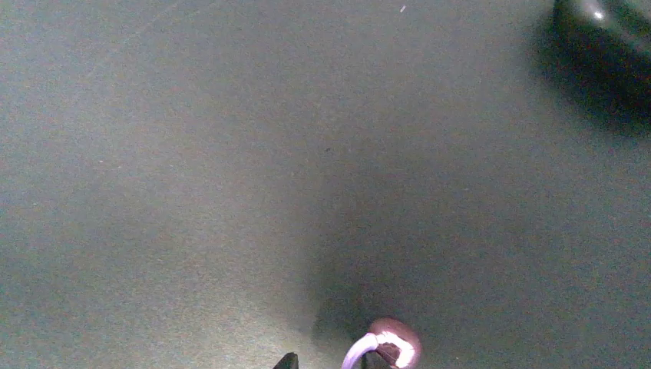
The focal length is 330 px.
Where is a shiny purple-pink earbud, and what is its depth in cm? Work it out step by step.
Position in the image: (391, 340)
Opposite edges: (355, 343), (419, 343)
Size in the image = 419 - 355 = 64 px
Physical size: about 2.3 cm
Distance = focal length * physical size / size in the image = 330 * 2.3 / 64 = 11.9 cm
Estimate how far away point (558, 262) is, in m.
0.115
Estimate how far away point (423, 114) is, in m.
0.128
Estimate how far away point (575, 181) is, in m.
0.117
